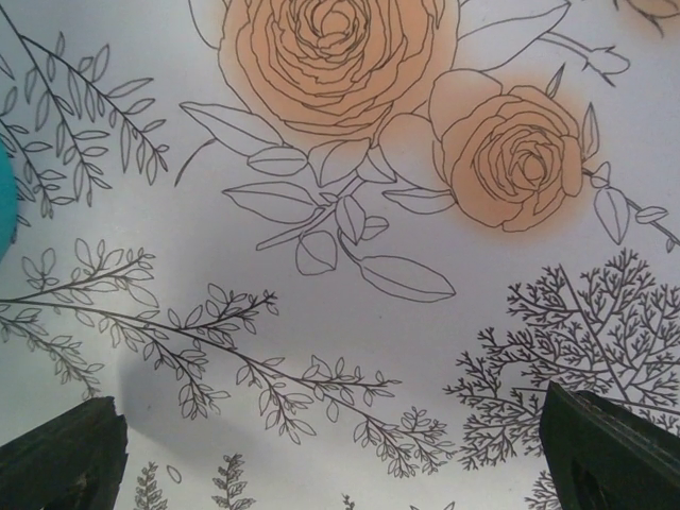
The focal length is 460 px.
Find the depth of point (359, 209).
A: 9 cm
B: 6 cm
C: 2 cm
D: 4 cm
A
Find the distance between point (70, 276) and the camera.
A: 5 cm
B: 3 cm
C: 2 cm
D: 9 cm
D
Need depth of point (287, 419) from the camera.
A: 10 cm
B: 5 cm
A
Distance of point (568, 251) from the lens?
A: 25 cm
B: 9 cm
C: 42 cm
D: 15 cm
B
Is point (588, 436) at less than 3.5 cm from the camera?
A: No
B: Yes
A
